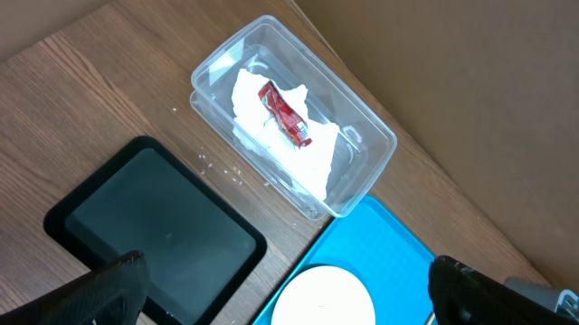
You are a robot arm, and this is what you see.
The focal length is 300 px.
Question: does the red wrapper at pixel [292, 125] fall within 200 mm of gripper tips
Answer: no

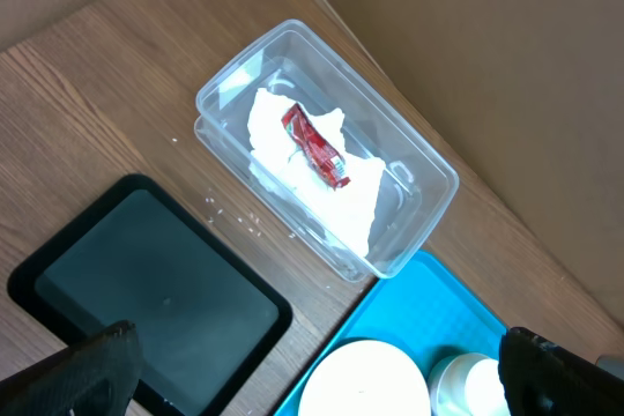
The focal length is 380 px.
Question: does the red wrapper at pixel [325, 157] fall within 200 mm of gripper tips
Answer: no

